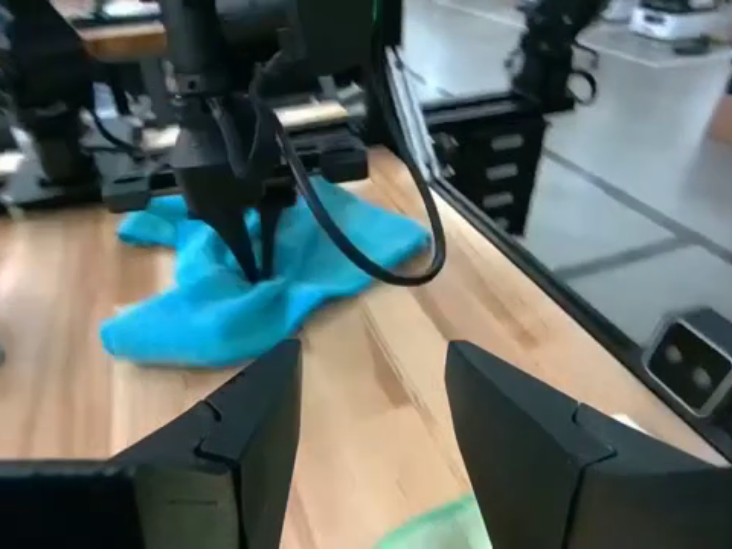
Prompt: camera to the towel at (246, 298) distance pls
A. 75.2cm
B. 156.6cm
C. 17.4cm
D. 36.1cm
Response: D. 36.1cm

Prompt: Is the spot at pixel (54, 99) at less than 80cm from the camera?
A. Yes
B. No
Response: A. Yes

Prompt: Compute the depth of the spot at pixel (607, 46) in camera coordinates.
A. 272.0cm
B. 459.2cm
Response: B. 459.2cm

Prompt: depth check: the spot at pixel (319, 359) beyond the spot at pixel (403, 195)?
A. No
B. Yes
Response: A. No

